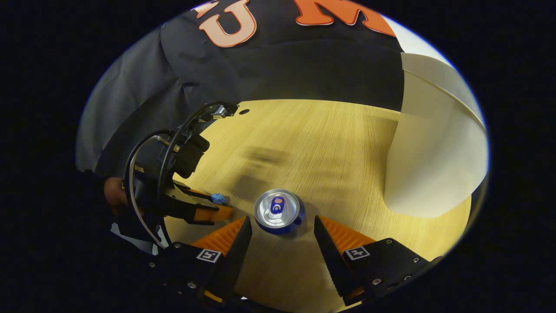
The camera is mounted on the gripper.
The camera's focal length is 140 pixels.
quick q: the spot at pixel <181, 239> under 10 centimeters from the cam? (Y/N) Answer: N
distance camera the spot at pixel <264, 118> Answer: approximately 51.0 centimeters
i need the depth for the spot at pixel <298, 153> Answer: approximately 35.6 centimeters
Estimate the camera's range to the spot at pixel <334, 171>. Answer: approximately 29.5 centimeters
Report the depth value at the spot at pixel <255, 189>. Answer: approximately 31.1 centimeters
